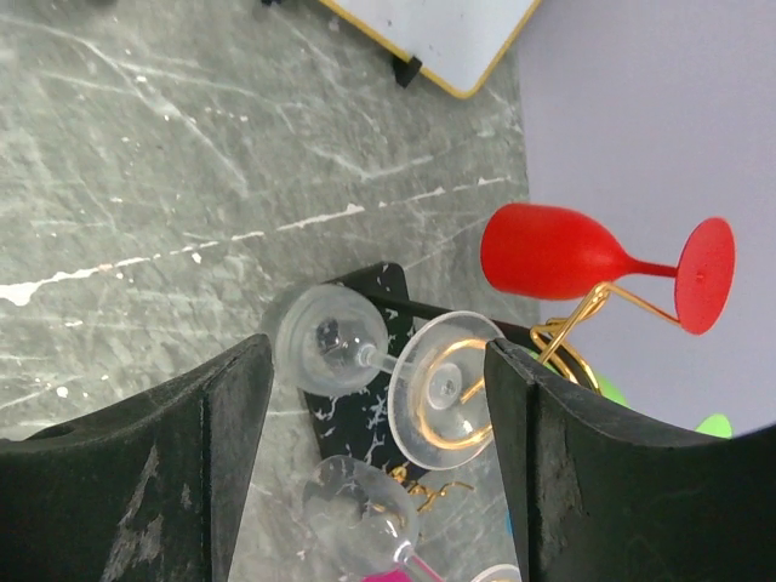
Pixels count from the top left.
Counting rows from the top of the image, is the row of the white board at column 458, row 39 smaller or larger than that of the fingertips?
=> smaller
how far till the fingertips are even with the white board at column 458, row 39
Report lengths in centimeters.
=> 42.8 cm
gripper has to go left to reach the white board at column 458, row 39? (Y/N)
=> N
